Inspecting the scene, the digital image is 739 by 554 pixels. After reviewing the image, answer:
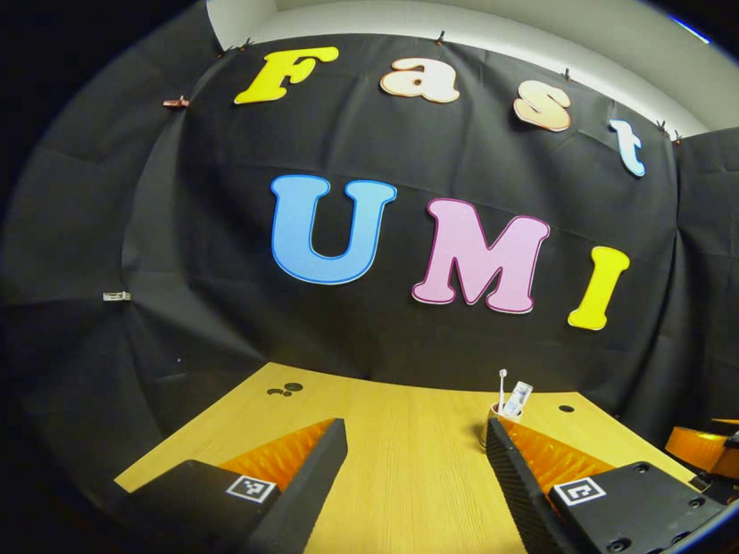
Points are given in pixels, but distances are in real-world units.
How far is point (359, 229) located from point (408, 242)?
0.426 ft

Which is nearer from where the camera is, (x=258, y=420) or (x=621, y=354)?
(x=258, y=420)

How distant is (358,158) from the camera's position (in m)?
0.690

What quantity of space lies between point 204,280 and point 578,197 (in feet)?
3.749

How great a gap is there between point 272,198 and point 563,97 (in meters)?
0.969

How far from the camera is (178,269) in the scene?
28.75 inches

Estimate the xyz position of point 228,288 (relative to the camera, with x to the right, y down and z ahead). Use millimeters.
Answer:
(-420, 31, 768)

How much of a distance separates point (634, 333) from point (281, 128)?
1395 mm

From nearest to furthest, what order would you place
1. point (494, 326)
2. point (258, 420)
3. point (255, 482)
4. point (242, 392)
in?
point (255, 482)
point (258, 420)
point (242, 392)
point (494, 326)

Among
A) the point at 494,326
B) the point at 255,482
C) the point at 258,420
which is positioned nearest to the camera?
the point at 255,482

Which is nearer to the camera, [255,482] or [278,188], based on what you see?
[255,482]

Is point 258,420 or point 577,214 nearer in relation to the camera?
point 258,420

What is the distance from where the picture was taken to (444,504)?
32.1 centimetres

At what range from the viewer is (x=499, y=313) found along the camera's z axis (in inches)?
28.71

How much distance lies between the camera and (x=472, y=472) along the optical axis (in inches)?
16.17

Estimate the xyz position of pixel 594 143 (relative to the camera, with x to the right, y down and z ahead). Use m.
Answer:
(0.679, -0.515, 0.599)

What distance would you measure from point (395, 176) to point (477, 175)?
21.4 cm

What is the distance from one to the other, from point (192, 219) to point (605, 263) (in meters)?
1.280

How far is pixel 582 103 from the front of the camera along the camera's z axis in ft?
1.891

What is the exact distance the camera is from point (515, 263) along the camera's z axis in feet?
2.281

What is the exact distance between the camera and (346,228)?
0.718m

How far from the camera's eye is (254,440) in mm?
462

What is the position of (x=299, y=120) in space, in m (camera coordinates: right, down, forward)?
(-0.218, -0.497, 0.679)
